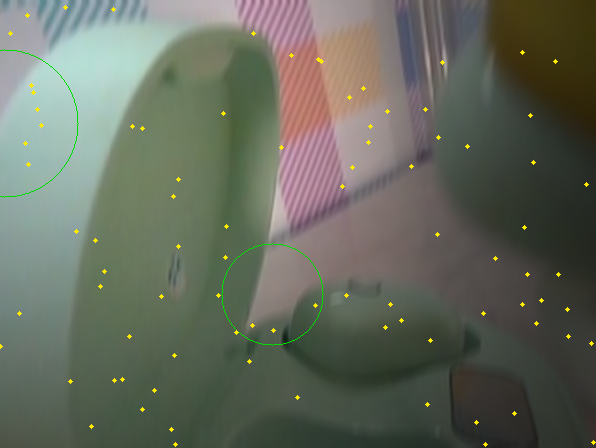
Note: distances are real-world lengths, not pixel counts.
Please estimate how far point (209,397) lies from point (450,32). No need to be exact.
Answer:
Approximately 783mm
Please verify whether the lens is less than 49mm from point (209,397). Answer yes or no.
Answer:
No
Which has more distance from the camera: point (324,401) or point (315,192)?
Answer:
Point (315,192)
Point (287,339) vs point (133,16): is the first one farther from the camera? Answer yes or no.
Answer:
No
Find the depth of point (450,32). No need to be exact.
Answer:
Approximately 792mm
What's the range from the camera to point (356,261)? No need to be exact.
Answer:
Approximately 612mm
